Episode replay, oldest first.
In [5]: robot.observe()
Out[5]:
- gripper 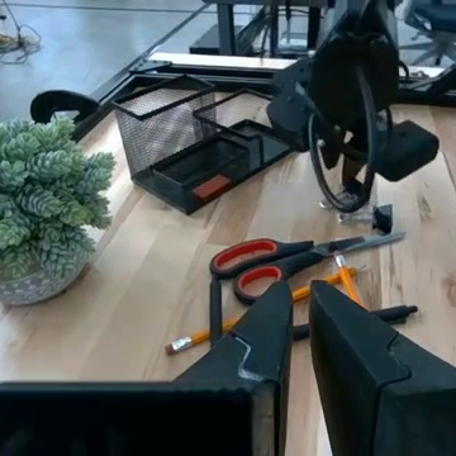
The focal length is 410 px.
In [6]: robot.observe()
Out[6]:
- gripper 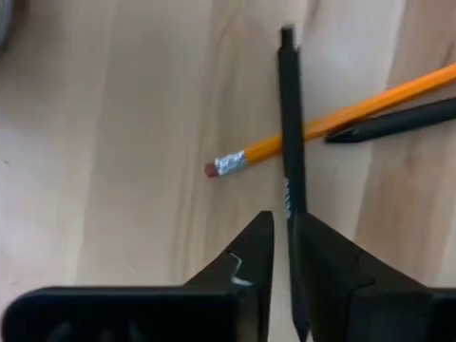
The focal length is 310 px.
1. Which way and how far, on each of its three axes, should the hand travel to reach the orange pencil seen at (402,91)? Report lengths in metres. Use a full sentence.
Using the gripper's own axes, the move from the fingertips to the orange pencil seen at (402,91) is 0.054m to the right, 0.043m up and 0.048m forward.
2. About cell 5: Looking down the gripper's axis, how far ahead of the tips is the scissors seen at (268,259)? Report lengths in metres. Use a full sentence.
For the fingertips to be even with the scissors seen at (268,259), the arm must advance 0.253m.
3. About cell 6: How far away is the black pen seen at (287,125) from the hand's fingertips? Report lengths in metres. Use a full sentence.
The black pen seen at (287,125) lies roughly 0.052m from the fingertips.
